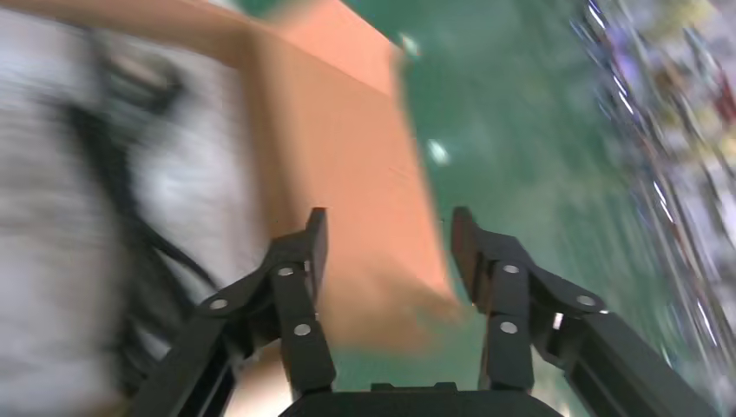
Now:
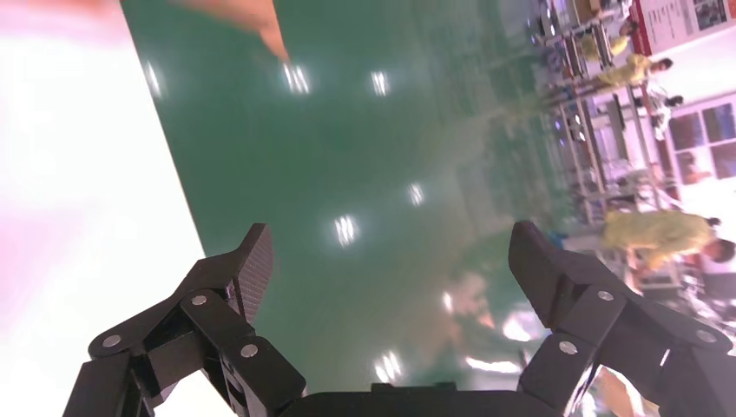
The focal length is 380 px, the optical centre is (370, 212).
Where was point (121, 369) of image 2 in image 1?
on the gripper
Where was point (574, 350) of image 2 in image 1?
on the gripper
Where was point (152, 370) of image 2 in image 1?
on the gripper
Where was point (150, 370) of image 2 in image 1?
on the gripper
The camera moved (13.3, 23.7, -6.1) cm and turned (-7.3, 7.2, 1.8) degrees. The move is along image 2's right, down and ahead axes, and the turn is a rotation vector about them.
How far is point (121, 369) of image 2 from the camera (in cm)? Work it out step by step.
In image 1: it moves with the camera, so can't triangulate
Depth by eye ≈ 7.9 cm
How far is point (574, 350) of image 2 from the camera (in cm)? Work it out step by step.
In image 1: it moves with the camera, so can't triangulate
Depth by eye ≈ 8.0 cm
